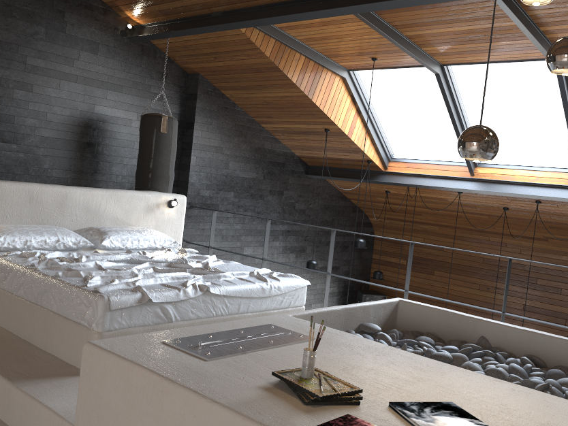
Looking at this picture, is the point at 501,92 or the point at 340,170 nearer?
the point at 501,92

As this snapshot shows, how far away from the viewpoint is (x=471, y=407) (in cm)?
225

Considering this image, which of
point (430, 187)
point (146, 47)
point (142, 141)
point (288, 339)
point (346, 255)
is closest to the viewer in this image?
point (288, 339)

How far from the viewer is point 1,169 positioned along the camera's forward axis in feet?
20.0

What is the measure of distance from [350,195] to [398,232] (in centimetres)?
127

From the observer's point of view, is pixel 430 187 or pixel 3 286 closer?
pixel 3 286

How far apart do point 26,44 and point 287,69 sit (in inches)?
111

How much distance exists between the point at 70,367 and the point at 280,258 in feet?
20.4

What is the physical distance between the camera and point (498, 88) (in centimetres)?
691

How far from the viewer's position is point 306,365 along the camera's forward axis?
2.26 m

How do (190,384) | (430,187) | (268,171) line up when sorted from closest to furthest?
1. (190,384)
2. (430,187)
3. (268,171)

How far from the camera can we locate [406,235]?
10.9m

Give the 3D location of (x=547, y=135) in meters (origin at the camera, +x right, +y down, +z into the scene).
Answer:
(3.05, -0.90, 7.07)

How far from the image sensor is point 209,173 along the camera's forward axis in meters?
8.07

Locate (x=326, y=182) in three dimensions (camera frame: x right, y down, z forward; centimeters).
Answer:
(71, -50, 1006)

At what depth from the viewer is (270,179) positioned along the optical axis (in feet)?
29.5

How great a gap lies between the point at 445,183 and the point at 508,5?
11.3 ft

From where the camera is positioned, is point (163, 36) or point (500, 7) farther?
point (163, 36)

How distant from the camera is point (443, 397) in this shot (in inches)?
92.1

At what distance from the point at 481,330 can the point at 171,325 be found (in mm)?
2013

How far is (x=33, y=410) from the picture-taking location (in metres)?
2.78

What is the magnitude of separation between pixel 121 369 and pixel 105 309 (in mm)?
917

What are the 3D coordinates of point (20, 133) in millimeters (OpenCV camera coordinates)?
(-2745, -827, 6219)
